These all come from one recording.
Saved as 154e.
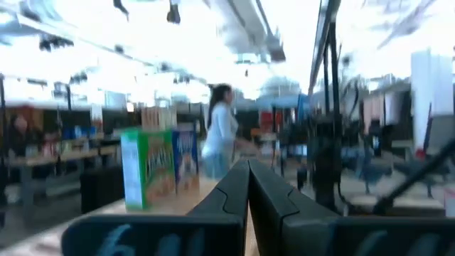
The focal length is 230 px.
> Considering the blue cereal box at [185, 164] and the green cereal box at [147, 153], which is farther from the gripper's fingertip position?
blue cereal box
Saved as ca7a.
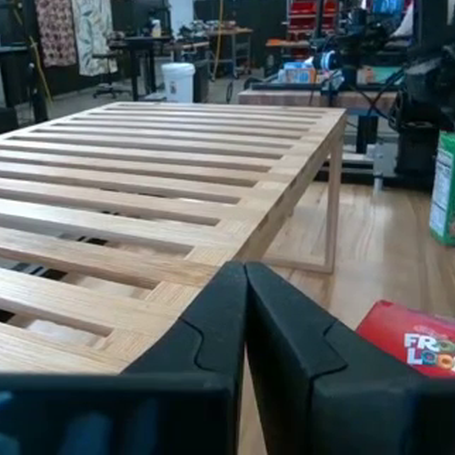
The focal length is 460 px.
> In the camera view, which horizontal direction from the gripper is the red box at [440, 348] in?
right
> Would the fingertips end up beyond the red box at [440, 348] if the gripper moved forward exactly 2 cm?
no
